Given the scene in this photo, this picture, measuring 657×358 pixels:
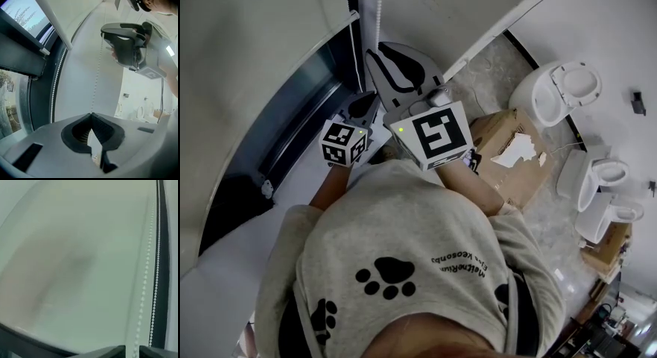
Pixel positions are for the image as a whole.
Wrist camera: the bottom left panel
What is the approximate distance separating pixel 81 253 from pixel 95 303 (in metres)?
0.125

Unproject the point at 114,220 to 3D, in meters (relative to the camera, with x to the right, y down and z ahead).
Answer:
(0.063, -0.135, 0.304)

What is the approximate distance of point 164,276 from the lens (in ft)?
0.675

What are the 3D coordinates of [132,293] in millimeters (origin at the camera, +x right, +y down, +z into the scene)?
(84, 47, 203)

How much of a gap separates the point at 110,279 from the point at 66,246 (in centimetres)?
15.1

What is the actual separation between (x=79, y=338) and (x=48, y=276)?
16.3cm

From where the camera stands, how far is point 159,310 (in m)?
0.178

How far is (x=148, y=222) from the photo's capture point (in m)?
0.271

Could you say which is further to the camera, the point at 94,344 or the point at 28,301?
the point at 28,301

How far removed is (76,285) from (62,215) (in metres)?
0.255

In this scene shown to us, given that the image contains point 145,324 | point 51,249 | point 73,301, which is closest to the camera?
point 145,324

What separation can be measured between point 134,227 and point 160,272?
0.139 meters

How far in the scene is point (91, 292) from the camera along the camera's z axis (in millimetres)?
232

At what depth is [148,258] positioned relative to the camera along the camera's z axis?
8.84 inches

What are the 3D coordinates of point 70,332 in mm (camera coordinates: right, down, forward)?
(-44, 121, 206)

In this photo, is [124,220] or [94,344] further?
[124,220]

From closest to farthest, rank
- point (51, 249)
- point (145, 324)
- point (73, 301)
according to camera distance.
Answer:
1. point (145, 324)
2. point (73, 301)
3. point (51, 249)

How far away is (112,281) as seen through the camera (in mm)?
227

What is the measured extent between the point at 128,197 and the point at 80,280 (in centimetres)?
31.0

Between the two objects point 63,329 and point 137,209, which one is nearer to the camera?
point 63,329

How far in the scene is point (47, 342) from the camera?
0.221 m

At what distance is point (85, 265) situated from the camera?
264 mm

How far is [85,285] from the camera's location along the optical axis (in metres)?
0.242
